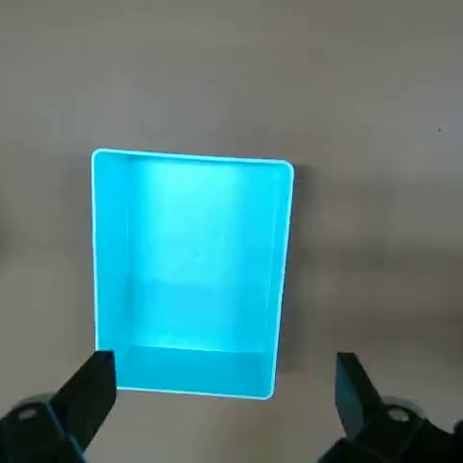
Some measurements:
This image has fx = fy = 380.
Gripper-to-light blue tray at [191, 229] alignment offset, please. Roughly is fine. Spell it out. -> Left: eight centimetres, up: one centimetre.
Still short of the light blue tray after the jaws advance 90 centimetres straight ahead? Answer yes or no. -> No.
